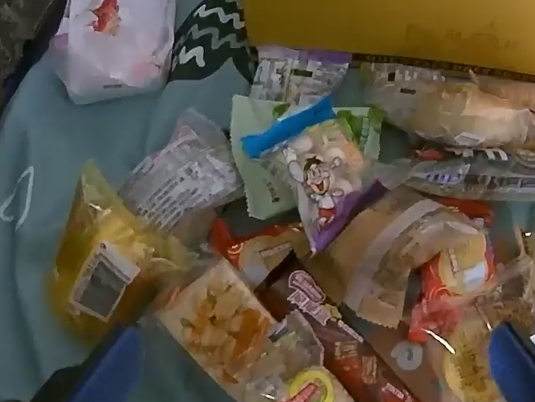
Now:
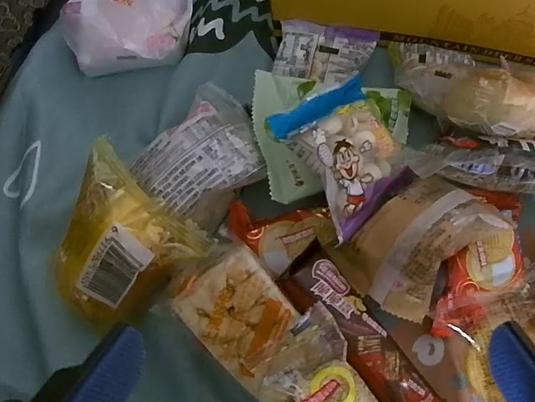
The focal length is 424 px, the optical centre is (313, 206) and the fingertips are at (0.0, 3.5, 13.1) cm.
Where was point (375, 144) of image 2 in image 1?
[346, 160]
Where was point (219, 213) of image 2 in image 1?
[202, 231]
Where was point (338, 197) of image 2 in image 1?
[310, 211]
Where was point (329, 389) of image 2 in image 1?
[307, 392]
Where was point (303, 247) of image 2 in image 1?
[280, 260]
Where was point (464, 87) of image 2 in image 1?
[430, 102]
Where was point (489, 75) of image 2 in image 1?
[452, 88]
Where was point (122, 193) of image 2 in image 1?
[110, 212]
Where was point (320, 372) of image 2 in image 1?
[299, 377]
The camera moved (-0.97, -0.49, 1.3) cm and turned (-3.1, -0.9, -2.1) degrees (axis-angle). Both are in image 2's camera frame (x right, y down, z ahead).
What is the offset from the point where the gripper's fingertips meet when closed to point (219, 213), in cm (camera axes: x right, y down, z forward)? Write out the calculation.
In image 1: (202, 231)
Lens distortion: too large to triangulate
Estimated depth ~ 23.4 cm
Right of the camera = (x - centre x) * depth / focal length = (219 - 313) * 23.4 / 424 = -5.2 cm
Down from the camera = (y - centre y) * depth / focal length = (213 - 206) * 23.4 / 424 = 0.4 cm
From the fingertips = (right, down, depth) - fingertips = (-5.2, 0.4, 23.4) - (0.0, 3.5, 13.1) = (-5.2, -3.1, 10.3) cm
If I closed now, would that point be between the fingertips? no
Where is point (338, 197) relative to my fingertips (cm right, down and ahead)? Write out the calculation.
In image 1: (310, 211)
Lens distortion: small
Without the rotation = (310, 211) rotated by (3.1, 0.9, 2.1) degrees = (317, 188)
Disparity in x = 317 - 338 = -21 px
Pixels from centre = 317 - 313 = 4 px
Depth = (focal length * move right - pixels from centre * move ahead) / disparity = (424 * (-0.97) - 4 * 1.3) / (-21) = (-411.28 - 5.2) / (-21) = -416.48 / (-21) = 19.8 cm
Right of the camera = (x - centre x) * depth / focal length = (338 - 313) * 19.8 / 424 = 1.2 cm
Down from the camera = (y - centre y) * depth / focal length = (197 - 206) * 19.8 / 424 = -0.4 cm
From the fingertips = (right, down, depth) - fingertips = (1.2, -0.4, 19.8) - (0.0, 3.5, 13.1) = (1.2, -3.9, 6.7) cm
If I closed now, would that point be between the fingertips? no
